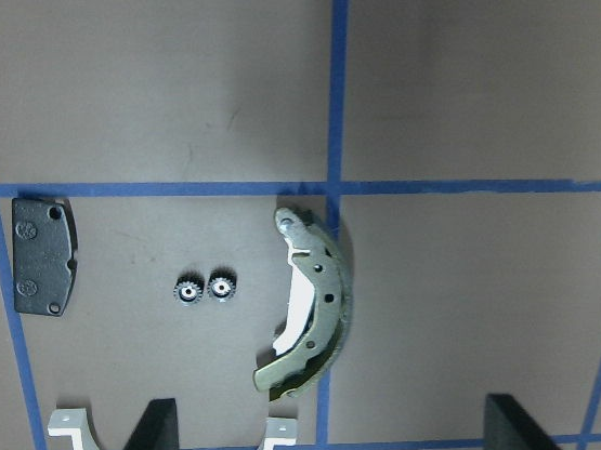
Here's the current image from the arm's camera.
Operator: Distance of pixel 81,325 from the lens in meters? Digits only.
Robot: 0.385
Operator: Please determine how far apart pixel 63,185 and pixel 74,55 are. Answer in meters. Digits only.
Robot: 0.088
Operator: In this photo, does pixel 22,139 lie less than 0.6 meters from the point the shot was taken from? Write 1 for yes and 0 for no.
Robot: 1
